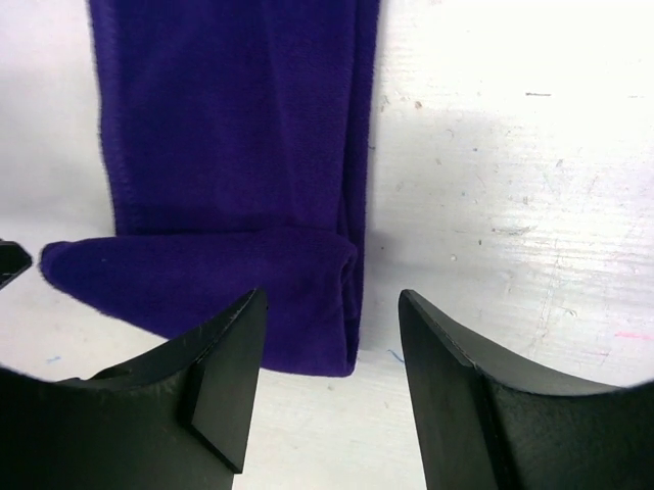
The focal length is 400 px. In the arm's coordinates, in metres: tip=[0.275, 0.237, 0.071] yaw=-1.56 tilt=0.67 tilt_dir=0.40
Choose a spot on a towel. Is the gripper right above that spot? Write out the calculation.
Towel: at (235, 132)
Where the gripper would land: (364, 260)
Error right in the picture ≈ -0.066 m
Error up in the picture ≈ 0.062 m
Picture right, in the arm's axes = (cos(yaw), sin(yaw)) = (cos(-1.56), sin(-1.56)) = (0.011, -1.000)
Picture up, in the arm's axes = (-sin(yaw), cos(yaw)) = (1.000, 0.011)
Move = error right × picture right + error up × picture up = -0.066 × (0.011, -1.000) + 0.062 × (1.000, 0.011) = (0.061, 0.067) m
Target = tip + move = (0.275, 0.237) + (0.061, 0.067) = (0.336, 0.304) m
Length of the move = √(0.061² + 0.067²) = 0.091 m
Lined up (within 0.02 m)? 0.091 ≥ 0.02, so no
